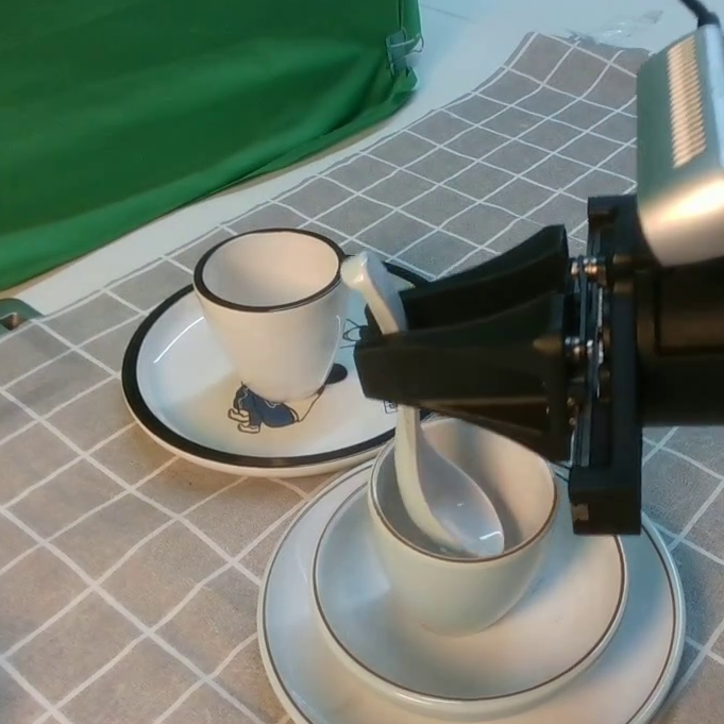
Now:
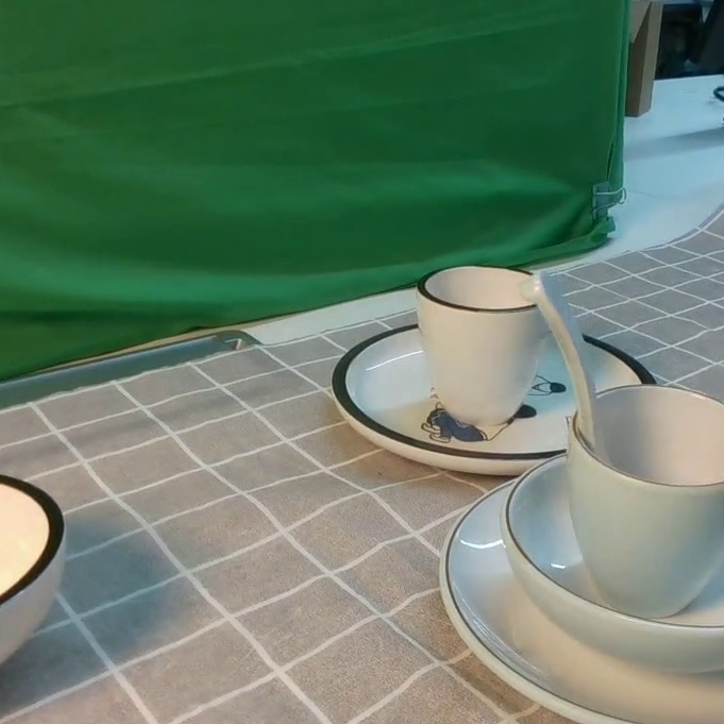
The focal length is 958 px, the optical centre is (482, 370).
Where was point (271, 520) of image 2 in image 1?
[79, 574]
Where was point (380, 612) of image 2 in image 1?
[205, 675]
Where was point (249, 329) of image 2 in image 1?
[23, 293]
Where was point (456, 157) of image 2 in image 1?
[224, 46]
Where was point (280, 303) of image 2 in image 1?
[53, 256]
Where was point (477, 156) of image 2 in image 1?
[249, 39]
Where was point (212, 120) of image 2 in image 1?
out of view
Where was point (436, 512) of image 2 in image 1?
[252, 530]
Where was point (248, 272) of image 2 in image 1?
[7, 231]
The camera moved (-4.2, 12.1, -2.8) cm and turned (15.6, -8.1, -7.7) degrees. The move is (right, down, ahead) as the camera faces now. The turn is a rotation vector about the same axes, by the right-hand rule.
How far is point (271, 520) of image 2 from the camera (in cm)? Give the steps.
Match in image 1: (79, 574)
Lens distortion: small
With the camera's turn undone = (79, 574) rotated by (-15.6, 8.1, 7.7) degrees = (160, 799)
Shift in y = 799 - 520 = 279 px
Pixels from centre = 799 - 370 = 429 px
Depth = (focal length × move down - pixels from centre × move ahead) / shift = (958 × 12.1 - 429 × (-2.8)) / 279 = (11591.8 - (-1201.2)) / 279 = 12793 / 279 = 45.9 cm
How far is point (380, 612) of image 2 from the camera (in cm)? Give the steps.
Match in image 1: (205, 675)
Lens distortion: small
With the camera's turn undone = (205, 675) rotated by (-15.6, 8.1, 7.7) degrees = (261, 943)
Shift in y = 943 - 612 = 331 px
Pixels from centre = 943 - 370 = 573 px
Depth = (focal length × move down - pixels from centre × move ahead) / shift = (958 × 12.1 - 573 × (-2.8)) / 331 = (11591.8 - (-1604.4)) / 331 = 13196.2 / 331 = 39.9 cm
